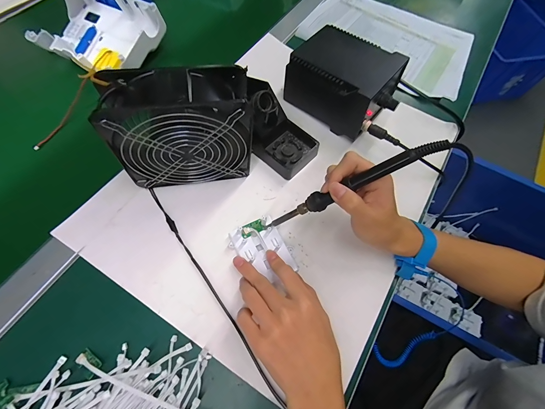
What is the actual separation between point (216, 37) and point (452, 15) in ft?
1.881

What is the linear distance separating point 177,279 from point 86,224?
137 mm

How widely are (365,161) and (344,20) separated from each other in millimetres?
439

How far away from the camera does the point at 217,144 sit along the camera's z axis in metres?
0.312

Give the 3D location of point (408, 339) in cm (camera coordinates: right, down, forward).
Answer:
(21.8, 21.6, 44.8)

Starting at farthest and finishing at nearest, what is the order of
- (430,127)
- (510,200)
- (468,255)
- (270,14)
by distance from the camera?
1. (270,14)
2. (510,200)
3. (430,127)
4. (468,255)

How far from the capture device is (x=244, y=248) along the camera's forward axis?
34.6 centimetres

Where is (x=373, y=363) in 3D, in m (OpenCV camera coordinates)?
(0.160, 0.253, 0.444)

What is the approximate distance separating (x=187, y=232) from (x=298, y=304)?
172 millimetres

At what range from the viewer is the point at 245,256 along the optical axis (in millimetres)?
341

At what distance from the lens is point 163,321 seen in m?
0.311

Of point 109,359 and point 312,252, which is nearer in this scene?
point 109,359

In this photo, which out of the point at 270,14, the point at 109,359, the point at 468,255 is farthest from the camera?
the point at 270,14

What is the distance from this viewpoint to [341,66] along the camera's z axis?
0.383 metres

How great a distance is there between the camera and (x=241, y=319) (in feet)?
0.922

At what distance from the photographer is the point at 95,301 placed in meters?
0.316

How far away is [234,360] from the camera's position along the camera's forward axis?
0.301 metres

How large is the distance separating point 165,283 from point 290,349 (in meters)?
0.166

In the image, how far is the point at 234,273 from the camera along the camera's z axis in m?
0.343

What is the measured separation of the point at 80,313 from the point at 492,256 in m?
0.498

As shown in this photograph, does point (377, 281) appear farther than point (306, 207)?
Yes

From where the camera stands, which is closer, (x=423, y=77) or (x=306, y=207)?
(x=306, y=207)

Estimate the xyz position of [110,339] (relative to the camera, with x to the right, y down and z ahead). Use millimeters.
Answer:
(-175, 145, 298)
